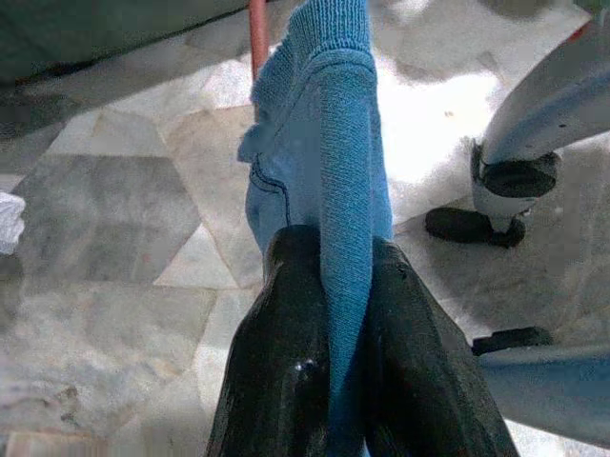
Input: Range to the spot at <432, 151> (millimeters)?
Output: In this image, the depth of the spot at <432, 151> is roughly 836 mm.
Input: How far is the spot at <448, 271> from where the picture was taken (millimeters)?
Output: The spot at <448, 271> sits 742 mm from the camera.
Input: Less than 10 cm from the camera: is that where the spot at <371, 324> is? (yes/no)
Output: Yes
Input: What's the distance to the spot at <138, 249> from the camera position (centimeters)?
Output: The z-distance from the camera to the spot at <138, 249> is 82.4 cm.
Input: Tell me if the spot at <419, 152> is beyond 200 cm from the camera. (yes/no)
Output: No
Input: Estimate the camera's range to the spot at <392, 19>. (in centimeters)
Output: Looking through the camera, the spot at <392, 19> is about 95.4 cm away.
